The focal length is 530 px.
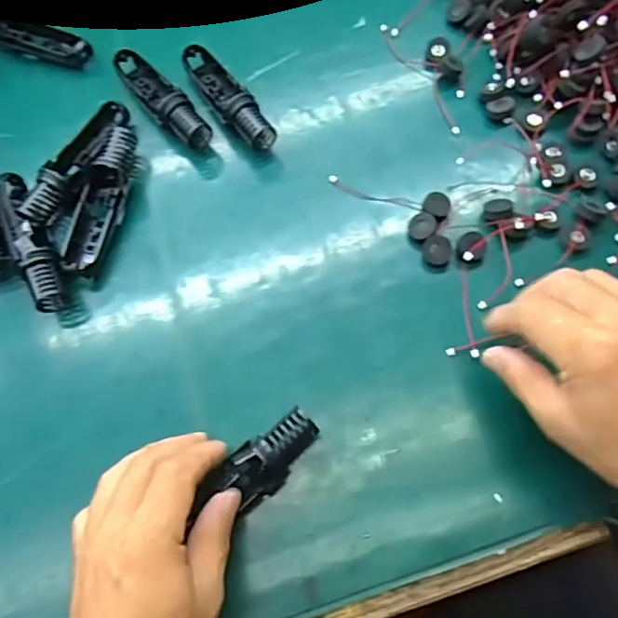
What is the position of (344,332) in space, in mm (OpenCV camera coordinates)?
(25, 17, 376)

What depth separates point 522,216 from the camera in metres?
0.384

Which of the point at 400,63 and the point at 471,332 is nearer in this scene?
the point at 471,332

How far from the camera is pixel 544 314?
27.5 centimetres

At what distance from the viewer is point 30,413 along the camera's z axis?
361mm

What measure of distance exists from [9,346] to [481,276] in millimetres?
342

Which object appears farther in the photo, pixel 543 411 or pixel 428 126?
pixel 428 126

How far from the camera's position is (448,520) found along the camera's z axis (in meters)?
0.324

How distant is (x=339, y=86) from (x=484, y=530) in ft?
1.185

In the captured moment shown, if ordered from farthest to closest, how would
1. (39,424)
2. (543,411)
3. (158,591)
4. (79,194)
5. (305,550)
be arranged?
1. (79,194)
2. (39,424)
3. (305,550)
4. (543,411)
5. (158,591)

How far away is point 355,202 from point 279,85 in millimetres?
133

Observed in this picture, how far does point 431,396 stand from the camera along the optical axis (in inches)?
13.87

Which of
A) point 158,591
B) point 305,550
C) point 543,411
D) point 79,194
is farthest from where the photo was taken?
point 79,194

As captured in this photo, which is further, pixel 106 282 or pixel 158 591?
pixel 106 282

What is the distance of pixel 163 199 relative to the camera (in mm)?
427

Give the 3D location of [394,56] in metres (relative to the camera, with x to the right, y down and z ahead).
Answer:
(0.074, -0.221, 0.465)

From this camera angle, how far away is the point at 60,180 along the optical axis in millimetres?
402

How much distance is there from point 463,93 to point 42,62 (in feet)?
1.228

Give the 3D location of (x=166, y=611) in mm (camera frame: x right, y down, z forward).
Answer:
(-65, 139, 243)

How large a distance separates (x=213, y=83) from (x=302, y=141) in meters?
0.096

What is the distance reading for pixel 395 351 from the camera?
366mm

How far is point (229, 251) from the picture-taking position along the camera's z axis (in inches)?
15.84

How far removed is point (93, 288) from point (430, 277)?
0.827 feet
